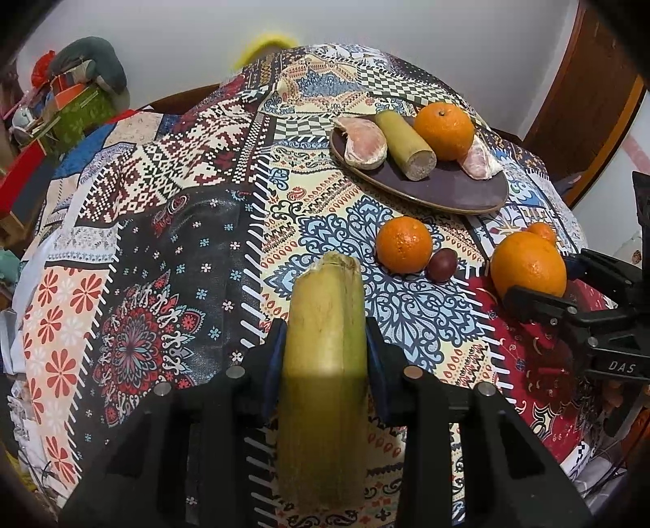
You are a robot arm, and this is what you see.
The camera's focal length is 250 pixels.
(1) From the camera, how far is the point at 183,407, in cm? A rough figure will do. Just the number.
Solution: 6
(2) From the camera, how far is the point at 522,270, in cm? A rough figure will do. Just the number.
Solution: 12
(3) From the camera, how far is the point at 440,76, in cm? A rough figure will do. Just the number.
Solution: 117
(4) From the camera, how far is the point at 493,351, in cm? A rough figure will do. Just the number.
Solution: 12
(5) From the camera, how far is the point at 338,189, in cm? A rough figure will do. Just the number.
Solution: 19
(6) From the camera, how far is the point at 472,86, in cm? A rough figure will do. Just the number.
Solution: 121
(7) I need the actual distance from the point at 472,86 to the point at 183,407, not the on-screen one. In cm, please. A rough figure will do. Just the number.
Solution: 204
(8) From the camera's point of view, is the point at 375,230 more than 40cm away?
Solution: No
